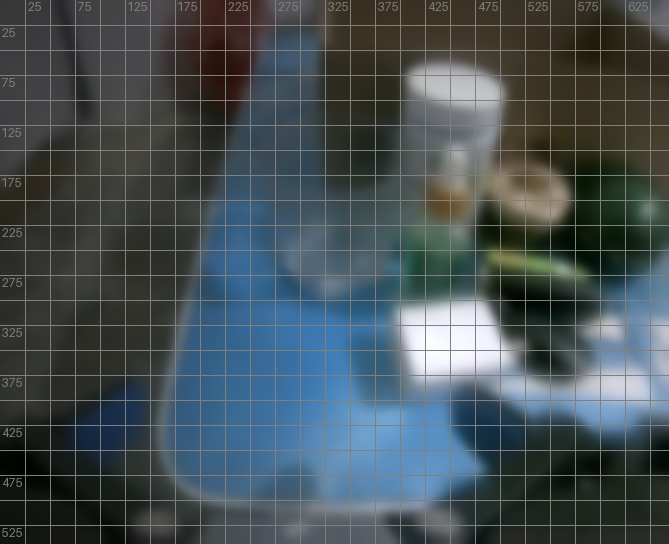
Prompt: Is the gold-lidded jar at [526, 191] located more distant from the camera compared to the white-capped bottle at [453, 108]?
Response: Yes.

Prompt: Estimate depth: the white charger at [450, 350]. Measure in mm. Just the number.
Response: 209

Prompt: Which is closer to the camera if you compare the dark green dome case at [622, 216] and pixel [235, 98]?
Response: dark green dome case at [622, 216]

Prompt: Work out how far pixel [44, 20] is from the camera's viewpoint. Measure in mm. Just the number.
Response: 969

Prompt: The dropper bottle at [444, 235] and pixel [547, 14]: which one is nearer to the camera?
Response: dropper bottle at [444, 235]

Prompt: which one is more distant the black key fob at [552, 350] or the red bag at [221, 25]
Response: red bag

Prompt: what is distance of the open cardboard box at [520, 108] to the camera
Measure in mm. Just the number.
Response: 255

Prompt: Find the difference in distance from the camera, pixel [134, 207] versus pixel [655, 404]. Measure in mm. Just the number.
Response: 797

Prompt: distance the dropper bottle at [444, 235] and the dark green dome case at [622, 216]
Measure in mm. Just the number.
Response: 123

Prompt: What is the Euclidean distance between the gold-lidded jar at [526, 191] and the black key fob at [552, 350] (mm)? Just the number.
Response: 93

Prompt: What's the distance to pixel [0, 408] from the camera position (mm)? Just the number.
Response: 661

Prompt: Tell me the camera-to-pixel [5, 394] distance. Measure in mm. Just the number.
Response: 679

